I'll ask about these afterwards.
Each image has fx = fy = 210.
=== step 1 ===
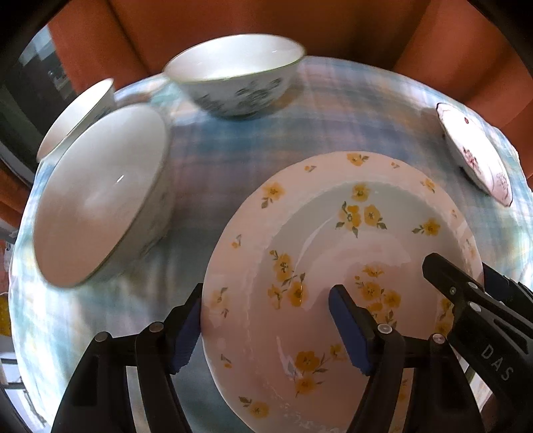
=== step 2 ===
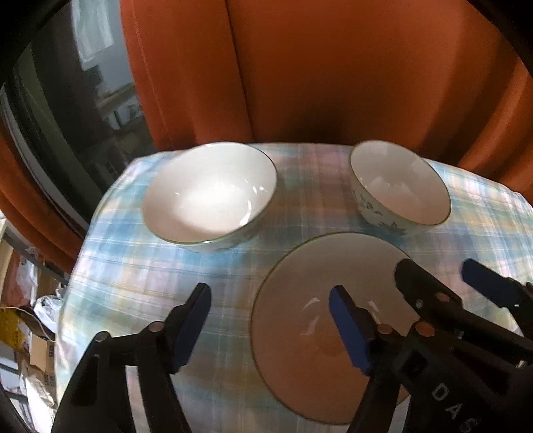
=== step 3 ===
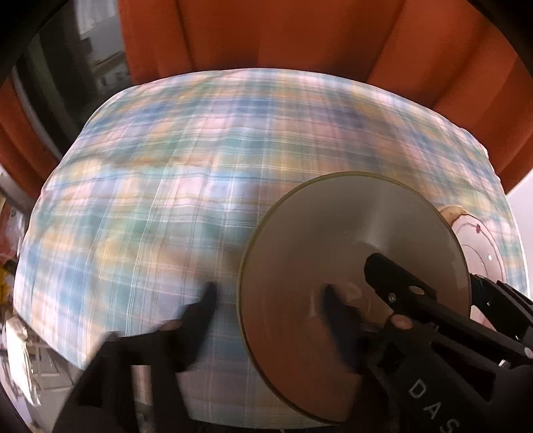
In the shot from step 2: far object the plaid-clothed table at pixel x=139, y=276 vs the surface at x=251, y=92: surface at x=251, y=92
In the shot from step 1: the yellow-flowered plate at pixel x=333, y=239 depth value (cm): 12.8
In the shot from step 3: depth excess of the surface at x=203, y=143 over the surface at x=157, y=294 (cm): 8.0
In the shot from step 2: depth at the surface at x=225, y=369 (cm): 14.7
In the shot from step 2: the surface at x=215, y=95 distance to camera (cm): 22.8
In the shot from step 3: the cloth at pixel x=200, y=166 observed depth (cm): 22.5
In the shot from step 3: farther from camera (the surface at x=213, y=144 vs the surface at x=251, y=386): surface at x=213, y=144
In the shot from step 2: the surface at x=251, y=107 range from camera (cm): 25.6
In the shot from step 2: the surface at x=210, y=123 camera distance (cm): 27.4
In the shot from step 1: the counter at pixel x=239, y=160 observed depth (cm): 15.9
